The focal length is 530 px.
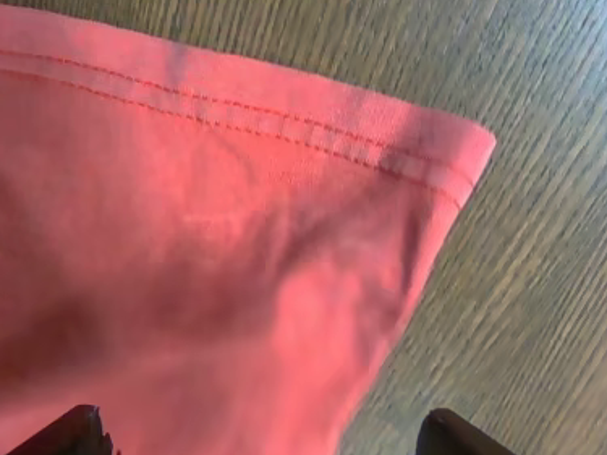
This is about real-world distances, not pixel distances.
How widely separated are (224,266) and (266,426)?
58mm

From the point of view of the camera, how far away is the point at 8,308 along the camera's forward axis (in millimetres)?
170

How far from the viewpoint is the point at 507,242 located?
0.488ft

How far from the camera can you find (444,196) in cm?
14.5

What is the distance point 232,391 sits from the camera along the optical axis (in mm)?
170

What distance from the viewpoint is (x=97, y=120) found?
0.485 feet

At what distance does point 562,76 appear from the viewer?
134 millimetres

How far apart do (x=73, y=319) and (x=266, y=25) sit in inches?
4.39

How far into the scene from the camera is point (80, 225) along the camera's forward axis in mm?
158

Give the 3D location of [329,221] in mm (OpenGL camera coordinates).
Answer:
(7, 2, -150)

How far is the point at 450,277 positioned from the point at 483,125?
0.141ft

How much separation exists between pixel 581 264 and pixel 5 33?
0.173 metres

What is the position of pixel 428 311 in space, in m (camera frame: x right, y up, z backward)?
(0.036, -0.025, -0.158)

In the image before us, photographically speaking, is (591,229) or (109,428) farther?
(109,428)

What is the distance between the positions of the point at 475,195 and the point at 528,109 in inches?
0.98

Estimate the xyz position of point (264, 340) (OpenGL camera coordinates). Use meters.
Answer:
(-0.012, -0.035, -0.162)

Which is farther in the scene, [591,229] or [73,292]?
[73,292]

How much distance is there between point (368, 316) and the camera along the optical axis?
0.158 m

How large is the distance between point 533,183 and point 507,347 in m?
0.049

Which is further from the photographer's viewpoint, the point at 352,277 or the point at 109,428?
the point at 109,428

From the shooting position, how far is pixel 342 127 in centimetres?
14.2
